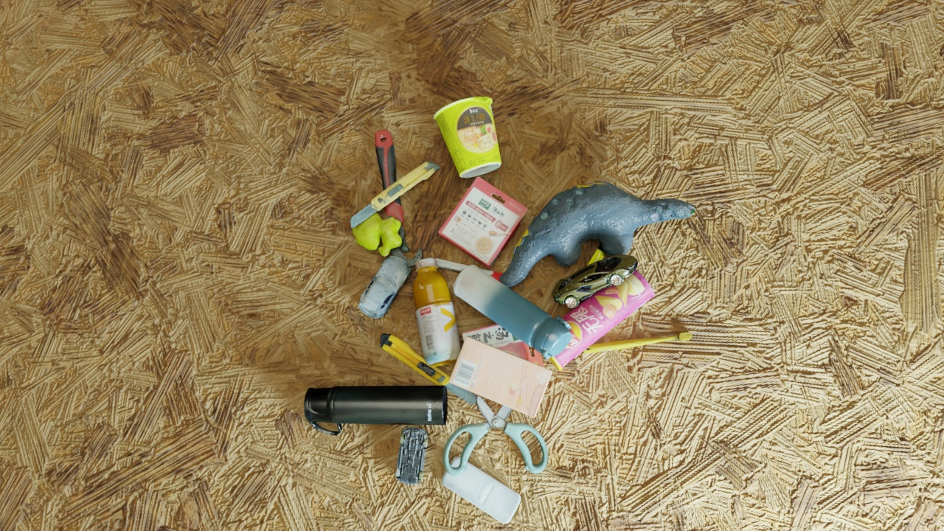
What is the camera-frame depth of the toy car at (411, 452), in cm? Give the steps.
Edges: (415, 427), (408, 484)
Physical size across the line of sight: about 9.9 cm
Size in the image = sqrt((415 - 408)^2 + (484 - 427)^2) = 57 px
Focal length: about 680 px
Depth = focal length * physical size / size in the image = 680 * 9.9 / 57 = 118.1 cm
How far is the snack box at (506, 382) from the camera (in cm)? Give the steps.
Edges: (457, 358), (544, 394)
Physical size across the line of sight: about 15.8 cm
Size in the image = sqrt((544 - 457)^2 + (394 - 358)^2) = 94 px
Depth = focal length * physical size / size in the image = 680 * 15.8 / 94 = 114.3 cm
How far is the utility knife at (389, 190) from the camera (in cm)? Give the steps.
Edges: (350, 222), (435, 163)
Physical size across the line of sight: about 19.2 cm
Size in the image = sqrt((435 - 350)^2 + (222 - 163)^2) = 103 px
Depth = focal length * physical size / size in the image = 680 * 19.2 / 103 = 126.8 cm
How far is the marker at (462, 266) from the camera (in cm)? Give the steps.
Edges: (435, 262), (500, 277)
Physical size across the line of sight: about 12.0 cm
Size in the image = sqrt((500 - 435)^2 + (277 - 262)^2) = 67 px
Depth = focal length * physical size / size in the image = 680 * 12.0 / 67 = 121.8 cm
